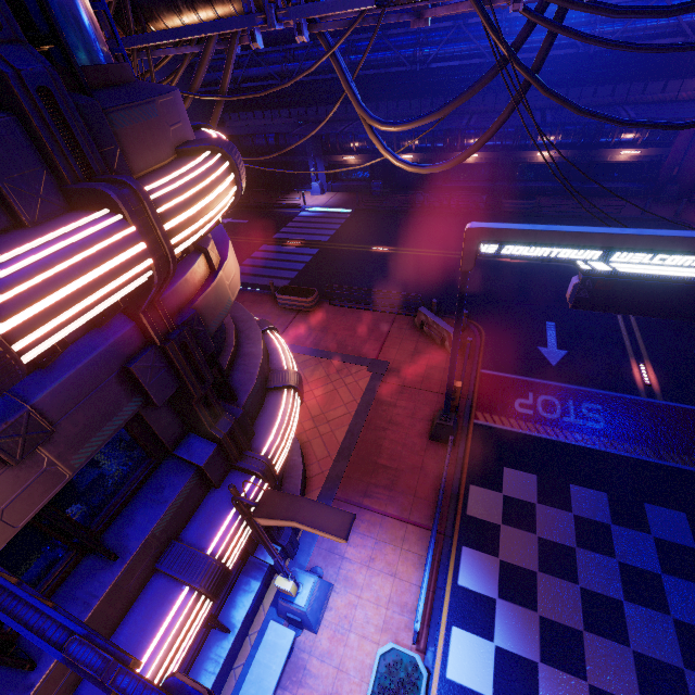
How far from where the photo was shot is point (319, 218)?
2827cm

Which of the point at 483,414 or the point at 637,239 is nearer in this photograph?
the point at 637,239

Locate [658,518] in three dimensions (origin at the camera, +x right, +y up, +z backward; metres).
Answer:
(8.43, -4.63, -9.41)

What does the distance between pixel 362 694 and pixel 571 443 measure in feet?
29.7

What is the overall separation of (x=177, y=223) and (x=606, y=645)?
1157 centimetres

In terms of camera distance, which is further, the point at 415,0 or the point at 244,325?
the point at 244,325

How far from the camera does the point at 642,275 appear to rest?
21.5ft

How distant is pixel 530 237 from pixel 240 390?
6407mm

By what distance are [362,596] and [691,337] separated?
16.3 meters

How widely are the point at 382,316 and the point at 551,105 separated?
64.5 feet

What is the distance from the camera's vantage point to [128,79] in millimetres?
4715

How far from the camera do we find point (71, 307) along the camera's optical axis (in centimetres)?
277

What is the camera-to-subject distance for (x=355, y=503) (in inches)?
408

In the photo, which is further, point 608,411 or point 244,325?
point 608,411

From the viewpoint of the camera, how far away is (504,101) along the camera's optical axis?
23.9m

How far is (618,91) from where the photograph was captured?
21641mm

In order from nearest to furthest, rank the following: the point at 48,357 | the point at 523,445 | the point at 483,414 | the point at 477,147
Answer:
1. the point at 48,357
2. the point at 477,147
3. the point at 523,445
4. the point at 483,414

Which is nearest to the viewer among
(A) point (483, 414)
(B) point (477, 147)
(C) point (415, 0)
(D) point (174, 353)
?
(D) point (174, 353)

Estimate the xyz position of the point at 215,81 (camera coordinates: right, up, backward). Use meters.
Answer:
(-10.85, 21.84, -28.58)

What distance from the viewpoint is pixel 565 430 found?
38.3 feet

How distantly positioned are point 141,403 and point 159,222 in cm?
239

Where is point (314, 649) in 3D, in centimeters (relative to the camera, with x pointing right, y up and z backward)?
(-76, -692, -795)

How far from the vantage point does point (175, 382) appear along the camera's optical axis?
4785mm
